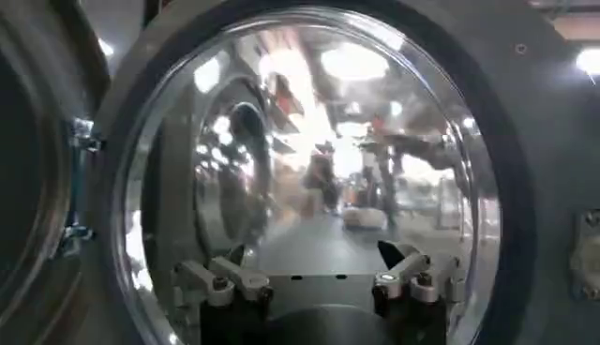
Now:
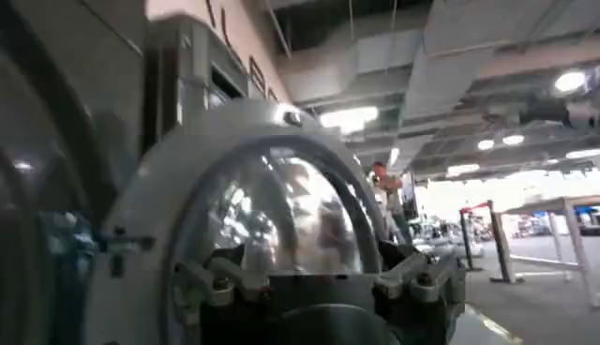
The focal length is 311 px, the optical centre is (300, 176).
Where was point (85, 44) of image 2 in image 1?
out of view
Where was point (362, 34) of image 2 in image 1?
out of view
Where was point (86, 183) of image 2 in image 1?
[95, 99]
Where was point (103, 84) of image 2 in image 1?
[110, 19]
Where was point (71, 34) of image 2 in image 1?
out of view
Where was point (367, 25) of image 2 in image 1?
out of view
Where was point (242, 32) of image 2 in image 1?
out of view
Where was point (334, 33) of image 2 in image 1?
out of view
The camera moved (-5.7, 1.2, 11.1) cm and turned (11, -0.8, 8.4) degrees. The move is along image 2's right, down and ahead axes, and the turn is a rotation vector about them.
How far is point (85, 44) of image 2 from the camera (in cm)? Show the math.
Match in image 1: out of view, so can't triangulate
Depth ≈ 32.0 cm
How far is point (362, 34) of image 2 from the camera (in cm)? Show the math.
Match in image 1: out of view, so can't triangulate
Depth ≈ 510.1 cm
